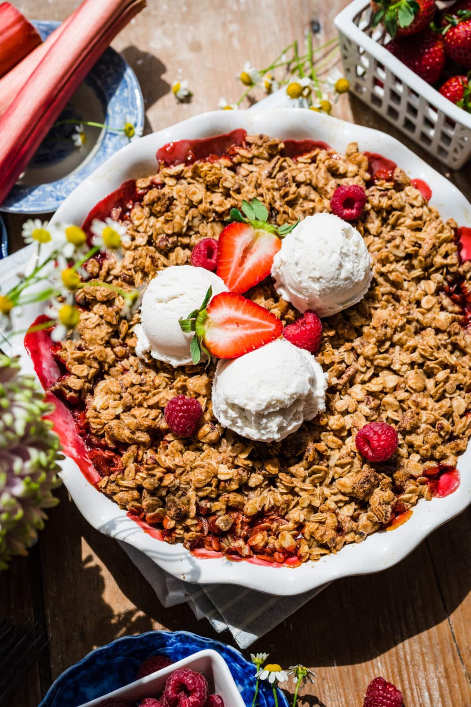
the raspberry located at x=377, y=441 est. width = 2.0 cm.
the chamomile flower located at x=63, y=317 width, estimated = 1.7 cm.
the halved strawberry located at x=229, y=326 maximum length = 5.0 cm.
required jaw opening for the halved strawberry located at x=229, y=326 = 3.3 cm.
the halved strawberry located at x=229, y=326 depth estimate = 48.9 cm.
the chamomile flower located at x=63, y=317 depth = 37.4 cm.
